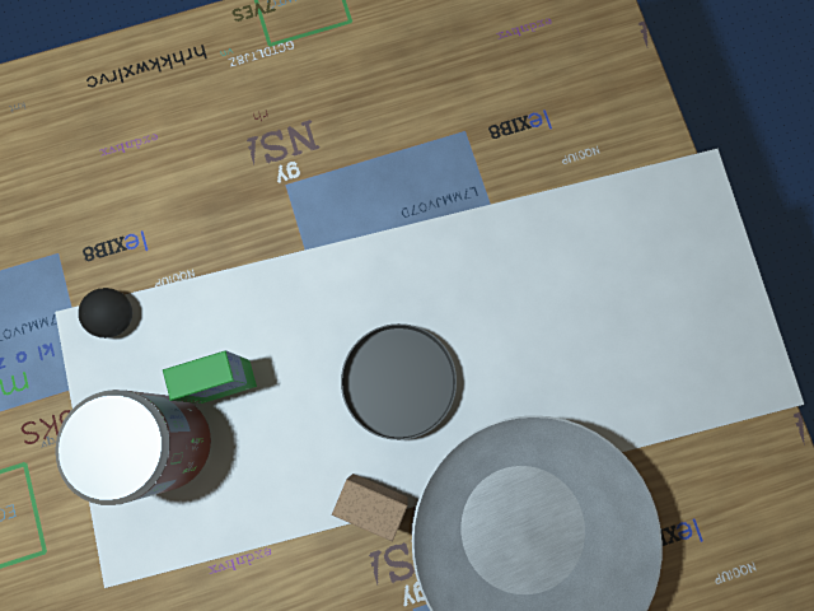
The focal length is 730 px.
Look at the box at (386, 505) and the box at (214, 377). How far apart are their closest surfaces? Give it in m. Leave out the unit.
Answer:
0.103
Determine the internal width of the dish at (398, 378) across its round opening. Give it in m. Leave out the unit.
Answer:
0.088
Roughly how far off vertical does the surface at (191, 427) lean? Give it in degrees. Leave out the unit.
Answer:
0
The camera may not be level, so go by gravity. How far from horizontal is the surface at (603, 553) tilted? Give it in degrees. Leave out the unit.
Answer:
53
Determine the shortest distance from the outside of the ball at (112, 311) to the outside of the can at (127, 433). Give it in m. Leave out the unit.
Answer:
0.054
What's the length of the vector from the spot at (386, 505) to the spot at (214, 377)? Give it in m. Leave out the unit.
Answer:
0.150
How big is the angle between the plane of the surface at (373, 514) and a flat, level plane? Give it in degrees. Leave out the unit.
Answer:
0
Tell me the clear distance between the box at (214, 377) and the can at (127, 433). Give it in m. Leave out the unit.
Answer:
0.004
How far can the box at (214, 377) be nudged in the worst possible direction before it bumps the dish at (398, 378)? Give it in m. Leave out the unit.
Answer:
0.069
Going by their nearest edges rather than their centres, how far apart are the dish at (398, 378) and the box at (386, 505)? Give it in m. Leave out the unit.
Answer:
0.034
